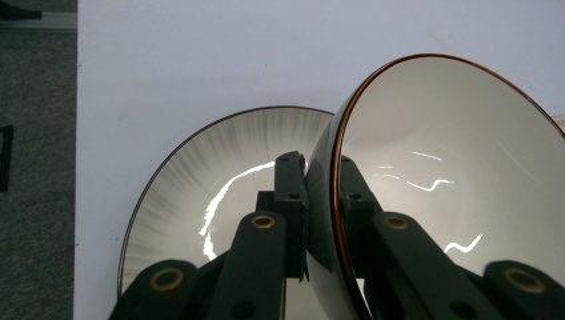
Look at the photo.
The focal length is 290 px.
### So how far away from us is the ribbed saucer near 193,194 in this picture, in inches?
6.4 inches.

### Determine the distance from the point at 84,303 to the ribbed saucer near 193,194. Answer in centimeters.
7.2 centimeters.

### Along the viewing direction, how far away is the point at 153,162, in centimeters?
18.1 centimeters.

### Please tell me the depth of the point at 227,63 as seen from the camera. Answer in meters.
0.234 meters.

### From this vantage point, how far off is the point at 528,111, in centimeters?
10.3 centimeters.

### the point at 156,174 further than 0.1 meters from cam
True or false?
True.

